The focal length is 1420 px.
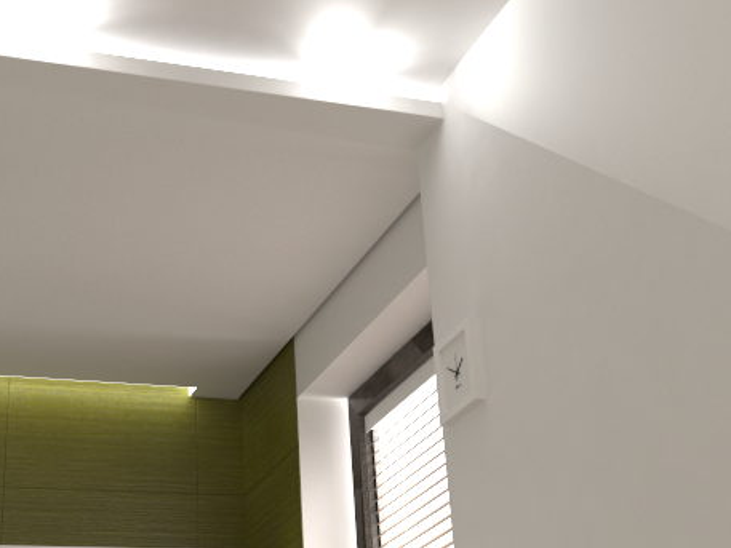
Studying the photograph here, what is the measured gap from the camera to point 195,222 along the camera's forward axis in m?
3.67

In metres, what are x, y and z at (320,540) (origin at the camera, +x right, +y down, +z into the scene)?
(-0.13, 0.79, 4.26)

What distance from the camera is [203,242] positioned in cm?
378

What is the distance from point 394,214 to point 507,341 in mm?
918

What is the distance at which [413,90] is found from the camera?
130 inches

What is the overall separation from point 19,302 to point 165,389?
0.92m

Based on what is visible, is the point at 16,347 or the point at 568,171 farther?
the point at 16,347

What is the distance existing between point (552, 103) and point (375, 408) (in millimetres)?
1707

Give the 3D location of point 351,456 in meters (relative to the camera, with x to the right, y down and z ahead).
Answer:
(-0.04, 0.56, 4.41)

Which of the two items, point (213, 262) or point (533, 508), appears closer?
point (533, 508)

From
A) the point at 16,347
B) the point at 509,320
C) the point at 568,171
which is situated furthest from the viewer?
the point at 16,347

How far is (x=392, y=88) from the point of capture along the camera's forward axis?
3.29 meters

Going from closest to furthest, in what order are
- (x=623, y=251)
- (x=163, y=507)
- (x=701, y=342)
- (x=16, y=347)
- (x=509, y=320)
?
(x=701, y=342), (x=623, y=251), (x=509, y=320), (x=16, y=347), (x=163, y=507)

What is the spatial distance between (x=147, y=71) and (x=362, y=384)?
5.23 feet

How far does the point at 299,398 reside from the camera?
4424 millimetres

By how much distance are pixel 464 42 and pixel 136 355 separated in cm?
184

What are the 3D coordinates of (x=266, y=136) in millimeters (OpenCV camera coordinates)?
(-230, -320, 3285)

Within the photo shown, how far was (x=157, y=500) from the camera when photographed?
4709mm

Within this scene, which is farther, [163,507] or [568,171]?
[163,507]

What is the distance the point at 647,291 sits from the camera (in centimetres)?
240

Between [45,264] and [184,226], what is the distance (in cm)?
44

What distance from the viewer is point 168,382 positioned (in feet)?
15.6

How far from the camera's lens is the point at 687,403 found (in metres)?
2.26
